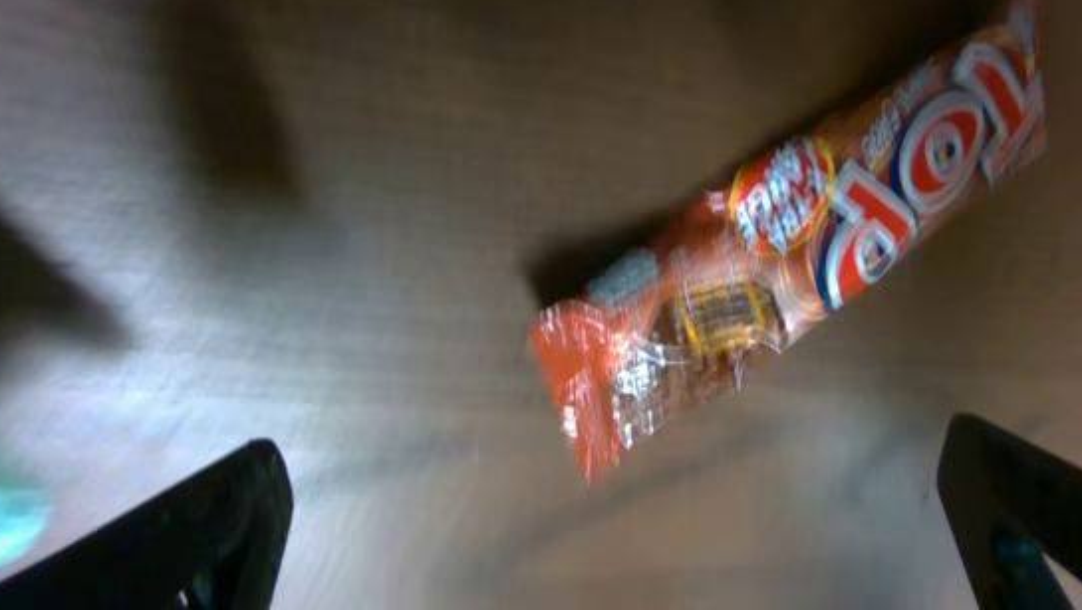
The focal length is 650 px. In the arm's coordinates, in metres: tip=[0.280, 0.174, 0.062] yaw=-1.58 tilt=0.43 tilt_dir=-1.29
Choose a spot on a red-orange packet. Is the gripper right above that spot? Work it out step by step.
Red-orange packet: pixel (789, 239)
Going straight down, the gripper lands at: (486, 313)
Offset right in the picture: about 0.077 m
Offset up in the picture: about 0.014 m
Picture right, in the arm's axes = (cos(yaw), sin(yaw)) = (cos(-1.58), sin(-1.58)) = (-0.009, -1.000)
Picture up, in the arm's axes = (-sin(yaw), cos(yaw)) = (1.000, -0.009)
Move = offset right * picture right + offset up * picture up = 0.077 * (-0.009, -1.000) + 0.014 * (1.000, -0.009) = (0.013, -0.077) m
New position = tip + move = (0.280, 0.174) + (0.013, -0.077) = (0.293, 0.097) m
Distance to move = sqrt(0.013^2 + (-0.077)^2) = 0.078 m
Lined up (within 0.02 m)? 0.078 >= 0.02, so no
